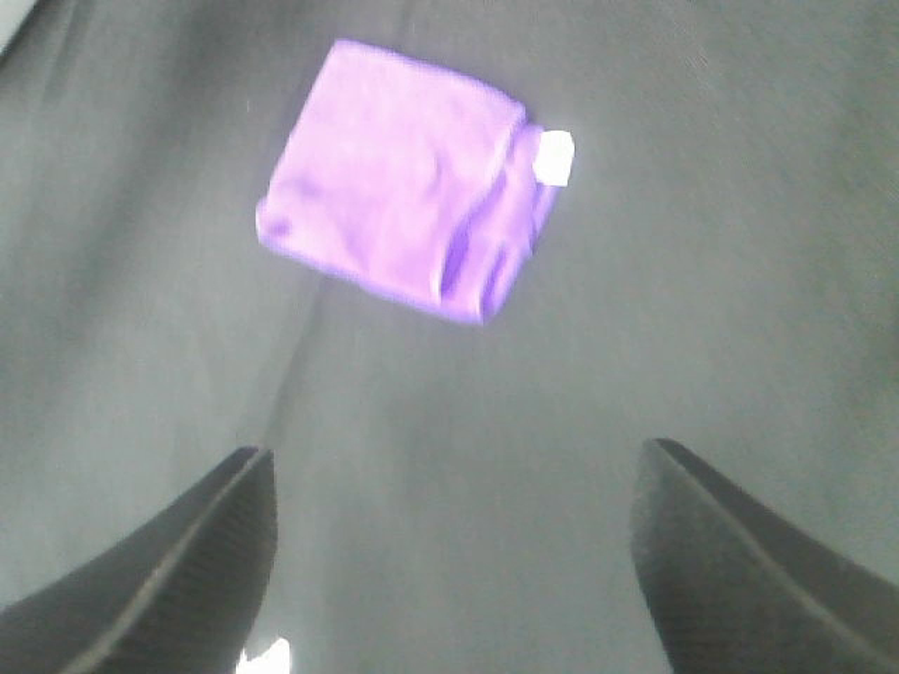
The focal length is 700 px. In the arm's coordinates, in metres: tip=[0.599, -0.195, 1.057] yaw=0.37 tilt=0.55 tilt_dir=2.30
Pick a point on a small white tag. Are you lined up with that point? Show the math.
Small white tag: at (554, 160)
Going straight down, the gripper lands at: (546, 441)
Gap right in the image ≈ 0.008 m
Gap up in the image ≈ 0.169 m
Image right, in the arm's axes = (cos(yaw), sin(yaw)) = (cos(0.37), sin(0.37)) = (0.932, 0.362)
Image up, in the arm's axes = (-sin(yaw), cos(yaw)) = (-0.362, 0.932)
Move = gap right · image right + gap up · image up = 0.008 · (0.932, 0.362) + 0.169 · (-0.362, 0.932) = (-0.054, 0.160) m
New position = tip + move = (0.599, -0.195) + (-0.054, 0.160) = (0.545, -0.035) m
Distance to move = √((-0.054)² + 0.160²) = 0.169 m
Lined up (within 0.02 m)? 0.169 ≥ 0.02, so no
